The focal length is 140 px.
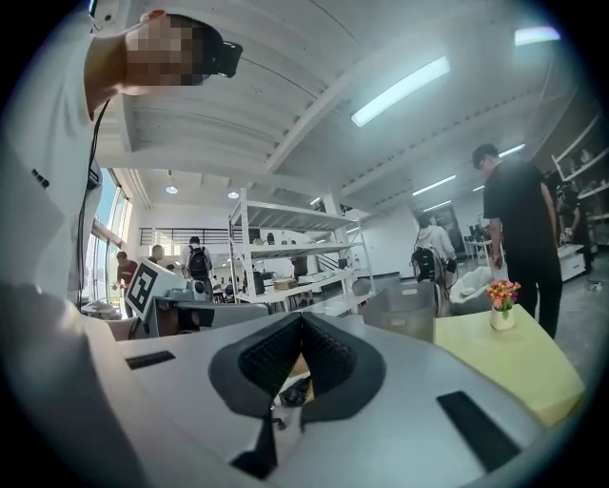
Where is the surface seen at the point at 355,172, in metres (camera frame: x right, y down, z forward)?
(1.172, -1.545, 2.887)

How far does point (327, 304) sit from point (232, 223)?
5.750 ft

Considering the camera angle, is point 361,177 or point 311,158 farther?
point 361,177

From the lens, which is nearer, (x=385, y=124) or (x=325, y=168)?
(x=385, y=124)

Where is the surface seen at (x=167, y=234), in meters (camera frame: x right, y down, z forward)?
(-6.483, -0.394, 5.460)

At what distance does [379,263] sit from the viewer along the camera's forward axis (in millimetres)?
5967

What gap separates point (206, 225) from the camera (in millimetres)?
6616

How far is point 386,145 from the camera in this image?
2082 millimetres

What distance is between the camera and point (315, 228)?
2.56 m

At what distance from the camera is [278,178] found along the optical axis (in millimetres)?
2333

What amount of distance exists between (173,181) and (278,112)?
7.37m

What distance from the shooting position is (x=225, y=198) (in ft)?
23.94

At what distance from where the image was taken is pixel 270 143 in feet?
6.10

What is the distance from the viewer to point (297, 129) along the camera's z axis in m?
1.53

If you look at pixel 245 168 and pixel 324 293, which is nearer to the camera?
pixel 245 168

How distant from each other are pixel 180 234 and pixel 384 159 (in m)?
8.46

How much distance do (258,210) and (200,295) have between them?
4.652 feet

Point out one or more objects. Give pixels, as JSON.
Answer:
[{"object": "basket", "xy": [400, 310]}]
